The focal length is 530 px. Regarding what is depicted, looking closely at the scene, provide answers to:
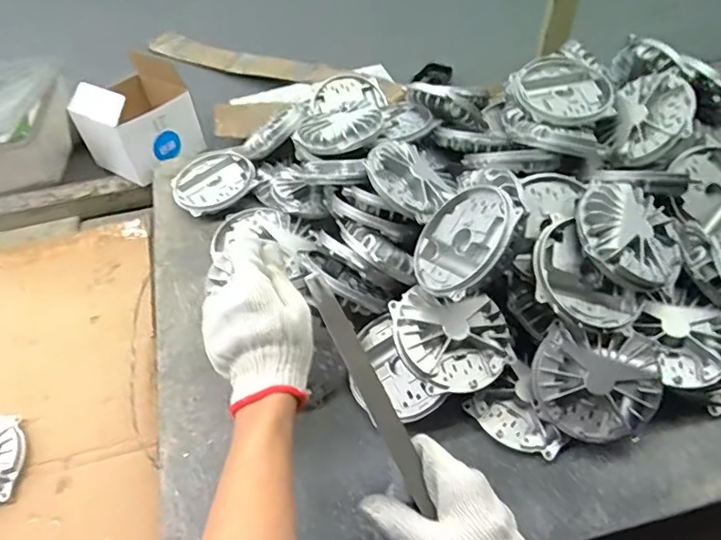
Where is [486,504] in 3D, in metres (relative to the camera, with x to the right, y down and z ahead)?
(0.097, 0.180, 0.404)

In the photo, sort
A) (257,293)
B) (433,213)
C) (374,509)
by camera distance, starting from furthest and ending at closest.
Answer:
(433,213)
(257,293)
(374,509)

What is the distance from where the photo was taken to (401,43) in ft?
4.828

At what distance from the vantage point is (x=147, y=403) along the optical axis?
0.585m

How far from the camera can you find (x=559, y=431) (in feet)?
1.610

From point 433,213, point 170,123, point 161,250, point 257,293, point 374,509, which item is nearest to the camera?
point 374,509

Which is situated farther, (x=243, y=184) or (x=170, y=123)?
(x=170, y=123)

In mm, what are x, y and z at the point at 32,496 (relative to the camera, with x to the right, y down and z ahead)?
(-348, 241, 560)

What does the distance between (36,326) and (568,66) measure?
76.9cm

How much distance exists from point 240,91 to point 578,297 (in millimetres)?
768

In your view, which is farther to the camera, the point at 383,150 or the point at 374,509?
the point at 383,150

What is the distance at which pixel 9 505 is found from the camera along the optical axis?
1.820ft

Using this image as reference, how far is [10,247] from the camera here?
0.793m

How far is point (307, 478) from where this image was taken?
491 mm

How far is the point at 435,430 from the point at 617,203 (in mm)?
275

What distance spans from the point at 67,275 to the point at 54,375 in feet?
0.526

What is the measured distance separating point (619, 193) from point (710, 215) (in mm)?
212

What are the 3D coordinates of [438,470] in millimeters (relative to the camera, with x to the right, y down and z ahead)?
(62, 159, 419)

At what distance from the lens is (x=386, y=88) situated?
0.932 metres

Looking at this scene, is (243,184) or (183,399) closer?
(183,399)

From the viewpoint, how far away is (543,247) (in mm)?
481

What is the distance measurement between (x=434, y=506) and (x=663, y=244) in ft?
1.045

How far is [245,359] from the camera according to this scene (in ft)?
1.526
